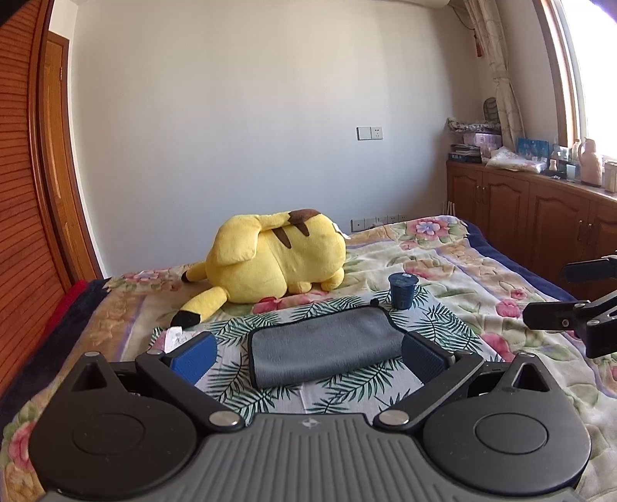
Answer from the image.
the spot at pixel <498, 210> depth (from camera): 136.7 cm.
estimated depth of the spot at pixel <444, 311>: 58.7 cm.
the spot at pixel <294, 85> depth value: 143.3 cm.
